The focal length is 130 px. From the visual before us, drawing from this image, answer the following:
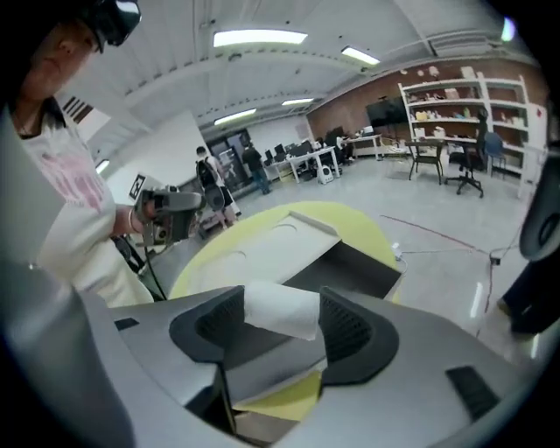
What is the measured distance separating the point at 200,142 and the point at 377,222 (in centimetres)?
400.0

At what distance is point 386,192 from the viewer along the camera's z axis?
172.5 centimetres

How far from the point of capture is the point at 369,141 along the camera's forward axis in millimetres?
3586

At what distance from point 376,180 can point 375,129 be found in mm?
2657

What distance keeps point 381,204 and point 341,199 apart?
663 mm

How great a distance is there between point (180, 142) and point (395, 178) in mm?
4862

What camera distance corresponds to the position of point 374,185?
2084 millimetres

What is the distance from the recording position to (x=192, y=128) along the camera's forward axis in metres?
2.500

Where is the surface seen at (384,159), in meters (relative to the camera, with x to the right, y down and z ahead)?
(3.155, -1.984, 3.170)

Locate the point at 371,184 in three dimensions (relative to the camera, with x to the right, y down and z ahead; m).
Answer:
(1.704, -0.765, 2.148)

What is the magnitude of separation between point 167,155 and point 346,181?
14.155 feet

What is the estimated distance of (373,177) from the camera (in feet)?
7.805

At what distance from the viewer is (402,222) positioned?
3.744 ft

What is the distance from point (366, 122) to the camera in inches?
128.54

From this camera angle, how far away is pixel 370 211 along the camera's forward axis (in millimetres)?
1529

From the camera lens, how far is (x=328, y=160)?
3.328 meters

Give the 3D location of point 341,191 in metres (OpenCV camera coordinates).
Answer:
(1.165, -0.644, 2.365)
